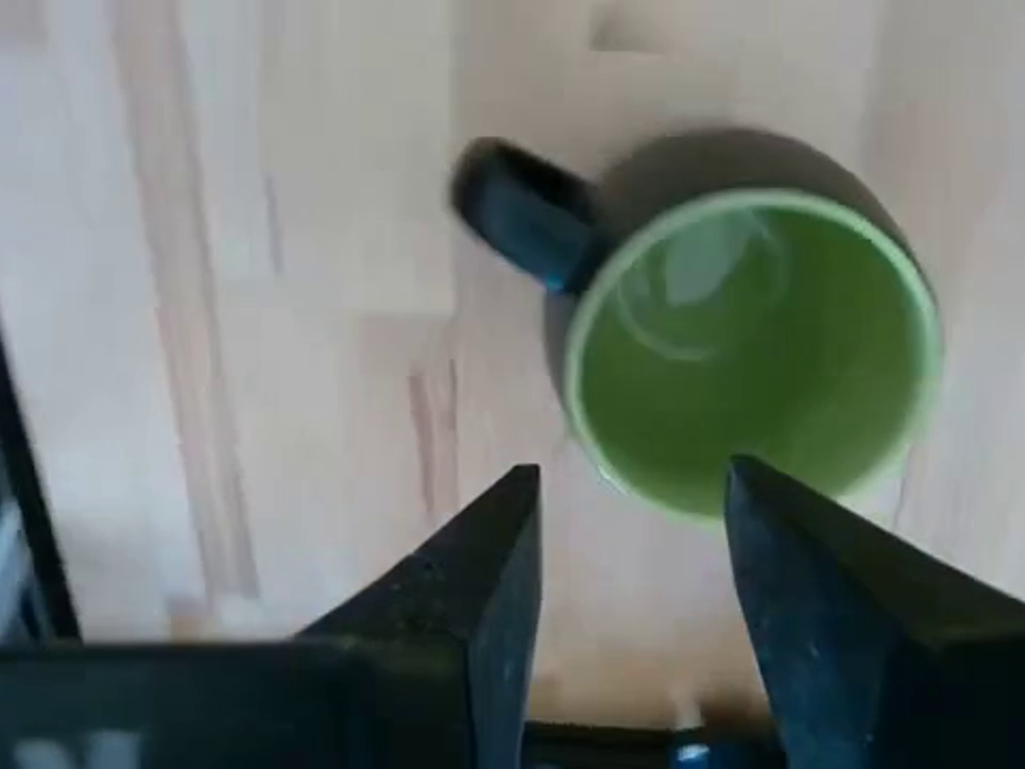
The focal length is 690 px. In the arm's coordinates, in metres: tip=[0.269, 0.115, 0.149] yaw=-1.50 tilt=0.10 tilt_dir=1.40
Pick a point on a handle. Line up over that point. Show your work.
Handle: at (547, 246)
Spot straight below the gripper: (634, 297)
Error right in the picture ≈ -0.022 m
Error up in the picture ≈ 0.030 m
Picture right, in the arm's axes = (cos(yaw), sin(yaw)) = (cos(-1.50), sin(-1.50)) = (0.071, -0.997)
Picture up, in the arm's axes = (-sin(yaw), cos(yaw)) = (0.997, 0.071)
Move = error right · picture right + error up · picture up = -0.022 · (0.071, -0.997) + 0.030 · (0.997, 0.071) = (0.028, 0.024) m
New position = tip + move = (0.269, 0.115) + (0.028, 0.024) = (0.297, 0.139) m
Length of the move = √(0.028² + 0.024²) = 0.037 m
Lined up before moving (within 0.02 m)? 0.037 ≥ 0.02, so no
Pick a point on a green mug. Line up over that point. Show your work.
Green mug: at (757, 342)
Spot straight below the gripper: (634, 297)
Error right in the picture ≈ 0.045 m
Error up in the picture ≈ -0.013 m
Picture right, in the arm's axes = (cos(yaw), sin(yaw)) = (cos(-1.50), sin(-1.50)) = (0.071, -0.997)
Picture up, in the arm's axes = (-sin(yaw), cos(yaw)) = (0.997, 0.071)
Move = error right · picture right + error up · picture up = 0.045 · (0.071, -0.997) + (-0.013) · (0.997, 0.071) = (-0.010, -0.046) m
New position = tip + move = (0.269, 0.115) + (-0.010, -0.046) = (0.259, 0.069) m
Length of the move = √((-0.010)² + (-0.046)²) = 0.047 m
Lined up before moving (within 0.02 m)? 0.047 ≥ 0.02, so no
